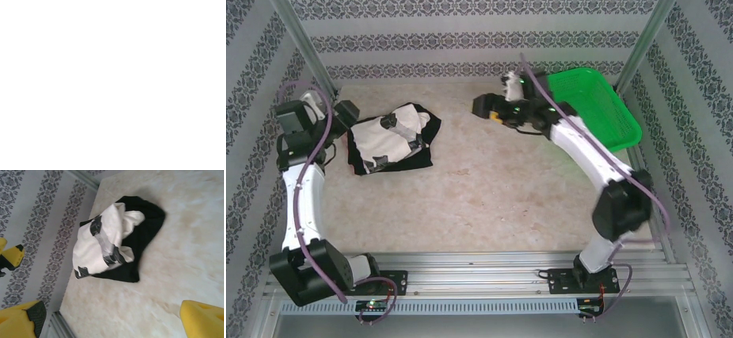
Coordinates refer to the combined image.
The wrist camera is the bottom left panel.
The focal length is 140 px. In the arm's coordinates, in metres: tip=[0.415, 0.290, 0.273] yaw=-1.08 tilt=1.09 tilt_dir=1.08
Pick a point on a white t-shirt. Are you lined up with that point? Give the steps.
White t-shirt: pixel (102, 243)
Spot straight below the gripper: (212, 308)
Gap right in the image ≈ -0.208 m
Gap up in the image ≈ 0.179 m
Image right, in the arm's axes = (cos(yaw), sin(yaw)) = (cos(-1.08), sin(-1.08)) = (0.471, -0.882)
Image up, in the arm's axes = (-sin(yaw), cos(yaw)) = (0.882, 0.471)
Move = gap right × image right + gap up × image up = -0.208 × (0.471, -0.882) + 0.179 × (0.882, 0.471) = (0.060, 0.268) m
Goal = tip + move = (0.415, 0.290) + (0.060, 0.268) = (0.475, 0.558) m
Distance to move = √(0.060² + 0.268²) = 0.275 m
Lined up (within 0.02 m)? 0.275 ≥ 0.02, so no
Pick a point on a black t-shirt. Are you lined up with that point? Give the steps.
Black t-shirt: pixel (147, 229)
Spot straight below the gripper: (212, 308)
Gap right in the image ≈ -0.103 m
Gap up in the image ≈ 0.212 m
Image right, in the arm's axes = (cos(yaw), sin(yaw)) = (cos(-1.08), sin(-1.08)) = (0.471, -0.882)
Image up, in the arm's axes = (-sin(yaw), cos(yaw)) = (0.882, 0.471)
Move = gap right × image right + gap up × image up = -0.103 × (0.471, -0.882) + 0.212 × (0.882, 0.471) = (0.138, 0.191) m
Goal = tip + move = (0.415, 0.290) + (0.138, 0.191) = (0.553, 0.481) m
Distance to move = √(0.138² + 0.191²) = 0.236 m
Lined up (within 0.02 m)? 0.236 ≥ 0.02, so no
